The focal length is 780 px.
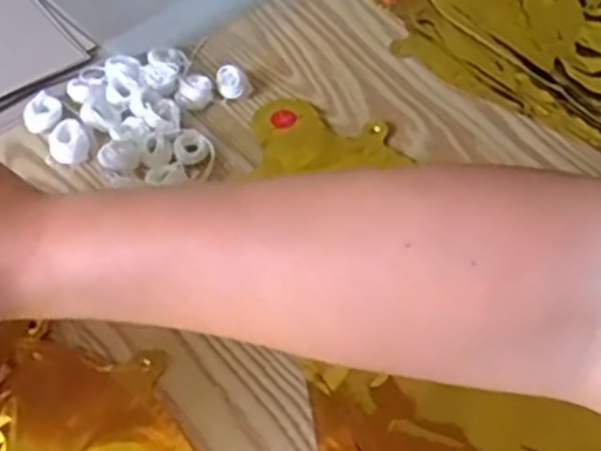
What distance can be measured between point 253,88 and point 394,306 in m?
0.271

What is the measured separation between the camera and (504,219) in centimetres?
24.8

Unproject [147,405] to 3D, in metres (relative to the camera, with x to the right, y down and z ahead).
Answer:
(-0.072, 0.085, 0.362)

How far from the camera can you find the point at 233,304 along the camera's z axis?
10.98 inches

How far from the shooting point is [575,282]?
0.773ft

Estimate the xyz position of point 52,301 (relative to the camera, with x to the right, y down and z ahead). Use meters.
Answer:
(-0.094, 0.029, 0.297)

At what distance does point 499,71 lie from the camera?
513mm

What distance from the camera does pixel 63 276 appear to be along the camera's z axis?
290mm

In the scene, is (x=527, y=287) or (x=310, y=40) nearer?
(x=527, y=287)

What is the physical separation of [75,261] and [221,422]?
117 mm

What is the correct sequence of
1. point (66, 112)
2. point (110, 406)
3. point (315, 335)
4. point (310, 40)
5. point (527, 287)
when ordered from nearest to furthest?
1. point (527, 287)
2. point (315, 335)
3. point (110, 406)
4. point (66, 112)
5. point (310, 40)

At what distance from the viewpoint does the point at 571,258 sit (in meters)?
0.237

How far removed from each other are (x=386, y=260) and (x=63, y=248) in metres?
0.120

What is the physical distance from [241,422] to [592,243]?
0.190 metres

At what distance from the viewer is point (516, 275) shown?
239mm

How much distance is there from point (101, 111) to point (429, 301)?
27.9 centimetres

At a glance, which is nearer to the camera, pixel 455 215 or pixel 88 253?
pixel 455 215

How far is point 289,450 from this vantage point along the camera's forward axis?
0.355 meters

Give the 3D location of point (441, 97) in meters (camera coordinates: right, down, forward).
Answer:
(0.089, -0.080, 0.497)

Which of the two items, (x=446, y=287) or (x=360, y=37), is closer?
(x=446, y=287)

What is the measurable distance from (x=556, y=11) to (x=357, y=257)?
369 millimetres

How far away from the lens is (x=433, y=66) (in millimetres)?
513

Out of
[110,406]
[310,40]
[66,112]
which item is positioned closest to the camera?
[110,406]
